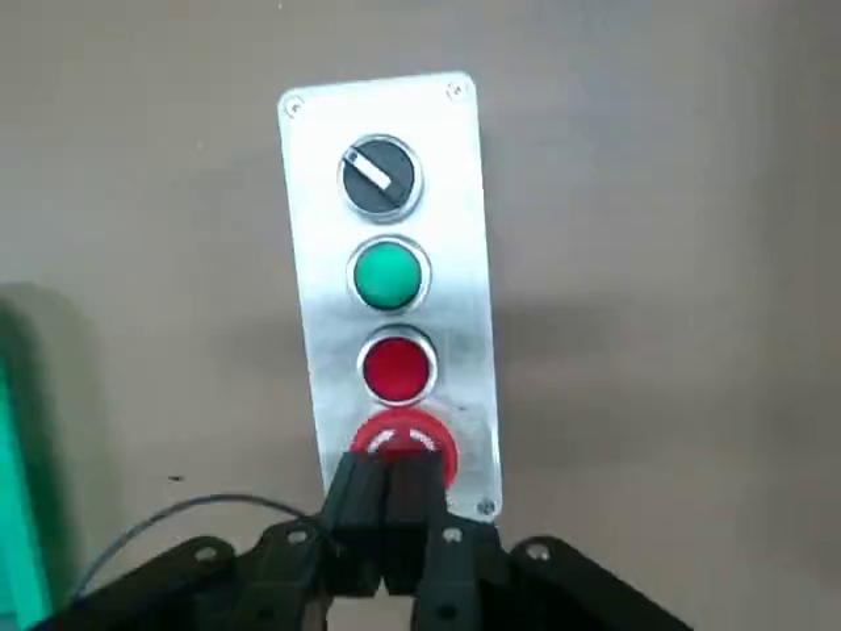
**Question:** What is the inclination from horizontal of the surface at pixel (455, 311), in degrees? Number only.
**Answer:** 6

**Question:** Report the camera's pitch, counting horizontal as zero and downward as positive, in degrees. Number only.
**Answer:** 81

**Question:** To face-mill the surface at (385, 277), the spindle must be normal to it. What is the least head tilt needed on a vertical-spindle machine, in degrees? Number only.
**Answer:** 2

